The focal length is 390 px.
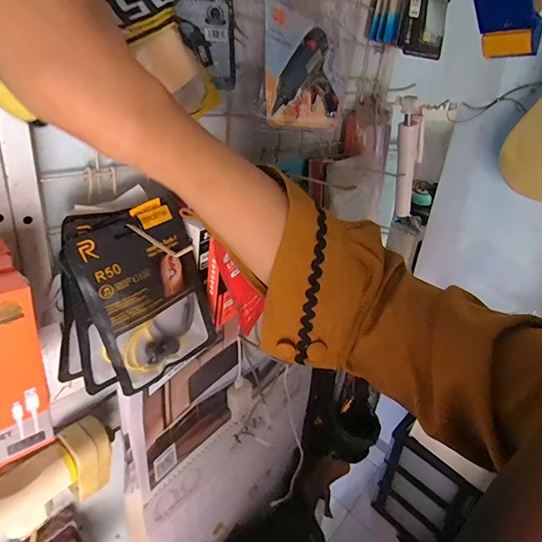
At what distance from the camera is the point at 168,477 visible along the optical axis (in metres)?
0.606

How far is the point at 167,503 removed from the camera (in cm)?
63.0

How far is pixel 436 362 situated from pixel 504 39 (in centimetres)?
41.8

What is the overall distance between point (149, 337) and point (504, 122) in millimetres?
1410

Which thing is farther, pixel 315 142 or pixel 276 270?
pixel 315 142

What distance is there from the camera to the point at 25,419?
276 mm

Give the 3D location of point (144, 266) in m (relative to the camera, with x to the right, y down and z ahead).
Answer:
(-0.108, -0.005, 0.338)

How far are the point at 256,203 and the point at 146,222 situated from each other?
0.133 metres

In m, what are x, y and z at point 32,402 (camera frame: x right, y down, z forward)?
(-0.158, 0.086, 0.274)

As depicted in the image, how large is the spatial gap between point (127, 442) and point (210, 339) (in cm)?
21.0

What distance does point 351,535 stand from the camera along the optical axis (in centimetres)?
190.9

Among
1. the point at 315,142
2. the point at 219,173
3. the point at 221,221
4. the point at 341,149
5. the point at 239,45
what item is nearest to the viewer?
the point at 219,173

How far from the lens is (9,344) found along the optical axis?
0.249 meters

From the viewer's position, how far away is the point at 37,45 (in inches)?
7.09

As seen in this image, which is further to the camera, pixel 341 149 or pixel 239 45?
pixel 341 149

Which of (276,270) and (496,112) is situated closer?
(276,270)

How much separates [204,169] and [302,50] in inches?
9.90

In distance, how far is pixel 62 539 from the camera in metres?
0.502

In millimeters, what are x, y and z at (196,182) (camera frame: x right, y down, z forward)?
(-44, -53, 229)

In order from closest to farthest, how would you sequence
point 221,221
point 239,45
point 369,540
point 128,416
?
point 221,221 < point 239,45 < point 128,416 < point 369,540

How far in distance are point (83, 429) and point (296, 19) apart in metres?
0.493

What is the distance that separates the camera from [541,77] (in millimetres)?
1155

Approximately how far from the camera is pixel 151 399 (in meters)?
0.481
